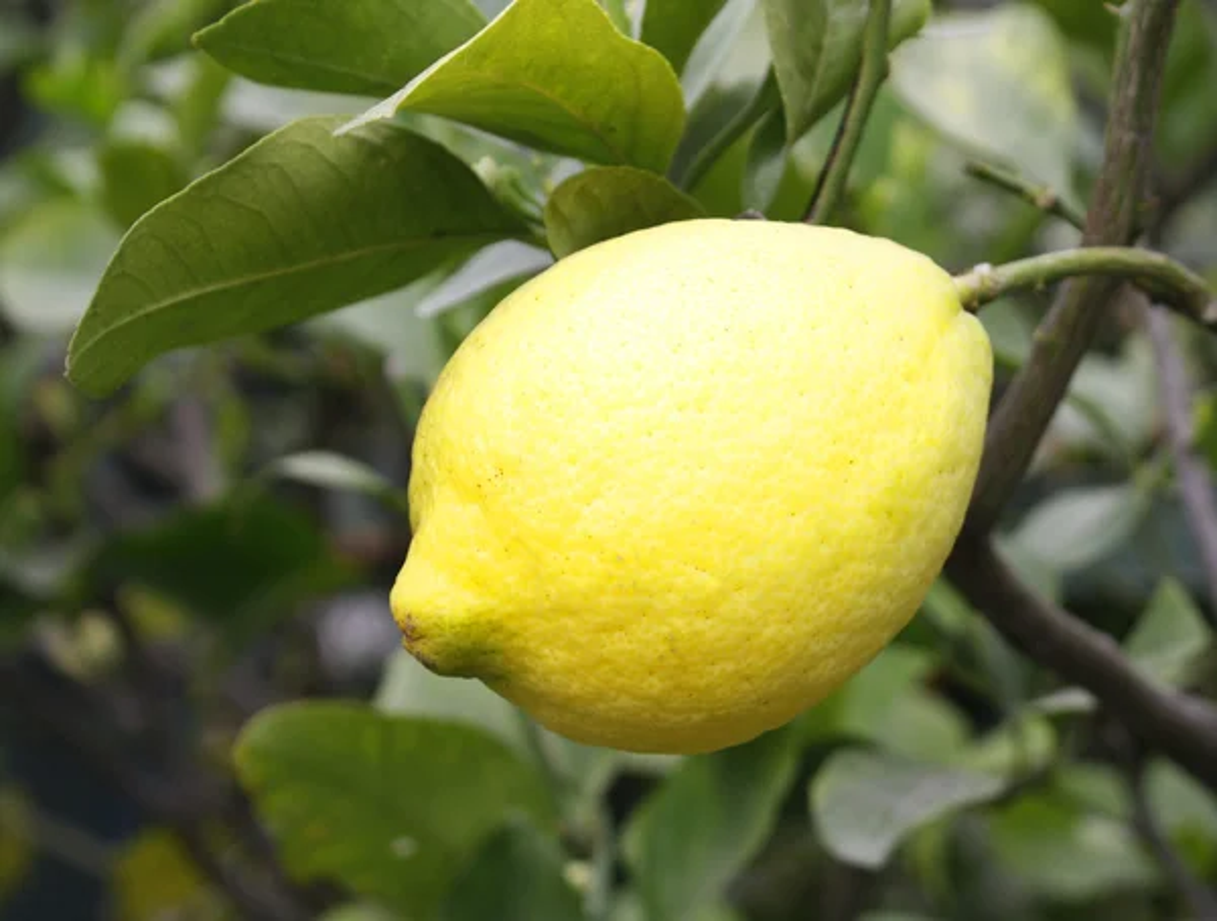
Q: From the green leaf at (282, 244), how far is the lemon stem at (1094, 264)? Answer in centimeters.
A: 12.2 cm
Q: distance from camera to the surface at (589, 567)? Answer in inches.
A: 11.2 in
